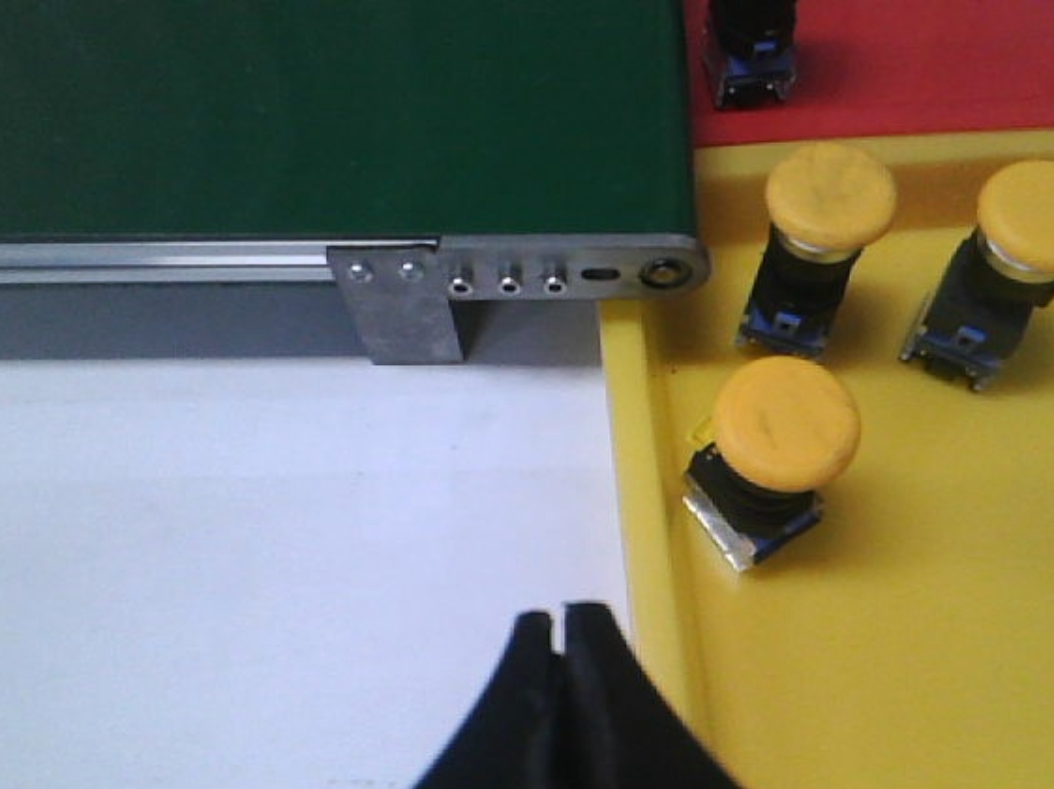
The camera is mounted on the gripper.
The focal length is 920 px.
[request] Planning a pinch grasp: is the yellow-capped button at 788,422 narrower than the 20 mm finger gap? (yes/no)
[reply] no
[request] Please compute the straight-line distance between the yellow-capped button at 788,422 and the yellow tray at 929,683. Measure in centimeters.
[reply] 10.5 cm
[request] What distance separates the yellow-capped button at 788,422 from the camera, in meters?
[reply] 0.237 m
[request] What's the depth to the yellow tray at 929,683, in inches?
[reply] 11.1 in
